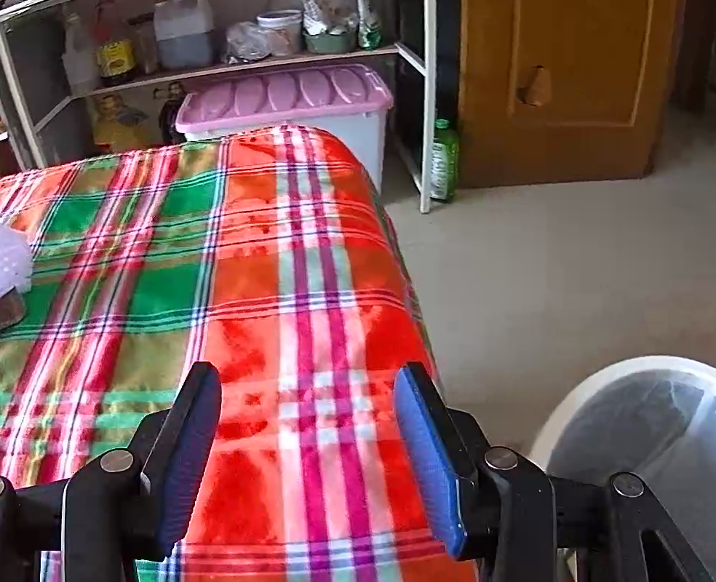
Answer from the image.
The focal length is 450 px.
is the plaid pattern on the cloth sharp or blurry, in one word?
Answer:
sharp
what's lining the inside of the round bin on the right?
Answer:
a clear plastic bag
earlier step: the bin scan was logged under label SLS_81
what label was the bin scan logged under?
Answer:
SLS_81
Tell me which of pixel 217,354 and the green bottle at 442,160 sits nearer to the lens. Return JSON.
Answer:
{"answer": "pixel 217,354"}
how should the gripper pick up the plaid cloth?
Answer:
pinch a fold of the fabric between the jaws and lift it slowly so it doesn't snag.
